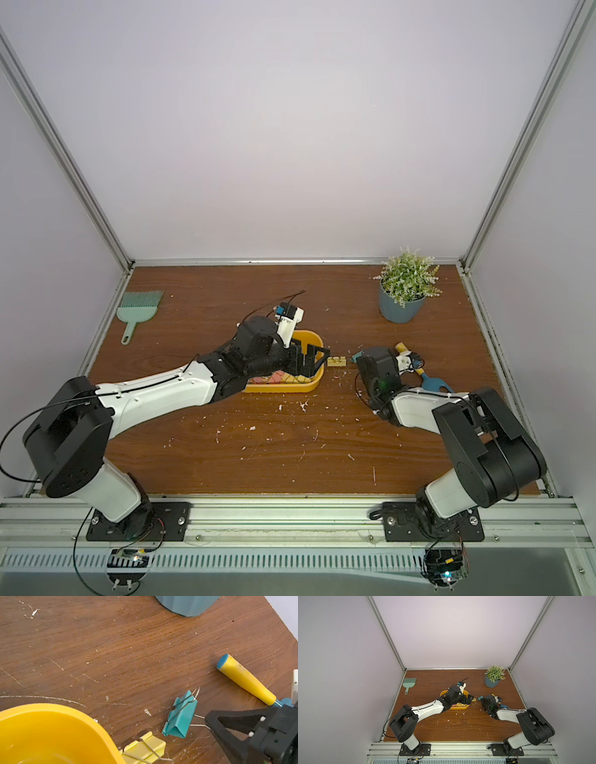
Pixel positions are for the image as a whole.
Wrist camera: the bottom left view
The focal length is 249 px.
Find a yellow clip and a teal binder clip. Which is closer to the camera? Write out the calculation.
Yellow clip: at (143, 750), depth ~ 24.7 cm
Teal binder clip: at (179, 714), depth ~ 28.8 cm
Compare the depths: 24.7 < 28.8
Answer: yellow clip
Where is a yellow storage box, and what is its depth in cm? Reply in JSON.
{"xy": [20, 721], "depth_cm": 16.8}
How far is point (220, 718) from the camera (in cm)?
27.1
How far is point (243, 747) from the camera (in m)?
0.225
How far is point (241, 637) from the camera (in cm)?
43.2
